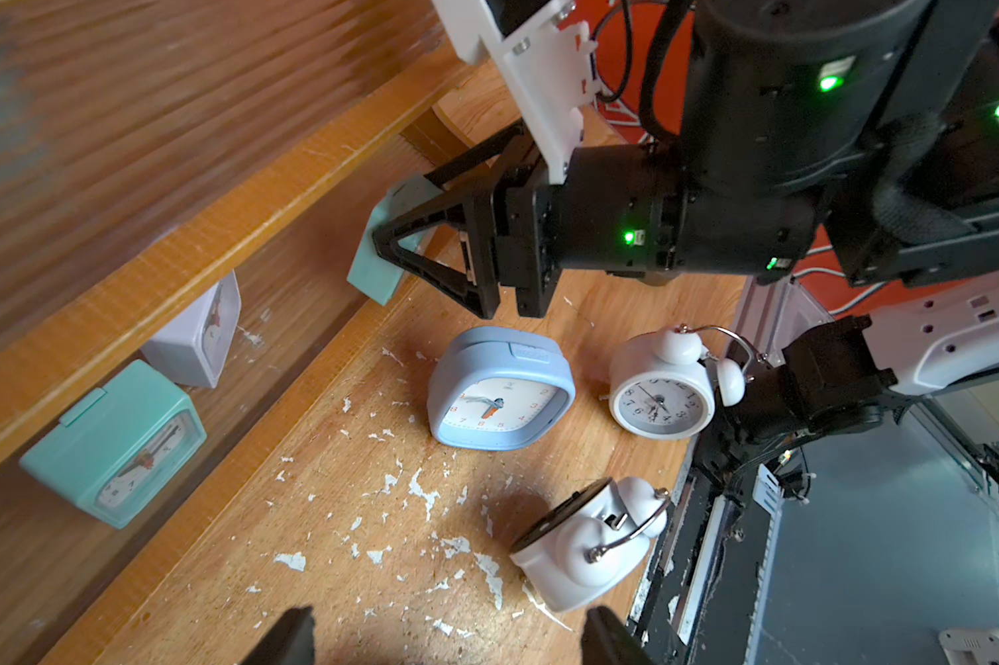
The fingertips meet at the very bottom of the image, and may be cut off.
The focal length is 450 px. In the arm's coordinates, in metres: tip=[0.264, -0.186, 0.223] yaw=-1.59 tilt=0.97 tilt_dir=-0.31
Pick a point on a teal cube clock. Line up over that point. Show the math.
Teal cube clock: pixel (128, 435)
Going straight down, the gripper lands at: (310, 608)
Offset right in the picture ≈ -0.097 m
Offset up in the picture ≈ 0.065 m
Picture right, in the arm's axes = (cos(yaw), sin(yaw)) = (cos(-1.59), sin(-1.59)) = (-0.019, -1.000)
Picture up, in the arm's axes = (-sin(yaw), cos(yaw)) = (1.000, -0.019)
Move = offset right × picture right + offset up × picture up = -0.097 × (-0.019, -1.000) + 0.065 × (1.000, -0.019) = (0.067, 0.096) m
Goal = tip + move = (0.264, -0.186) + (0.067, 0.096) = (0.331, -0.090) m
Length of the move = √(0.067² + 0.096²) = 0.117 m
Already lined up (within 0.02 m)? 0.117 ≥ 0.02, so no
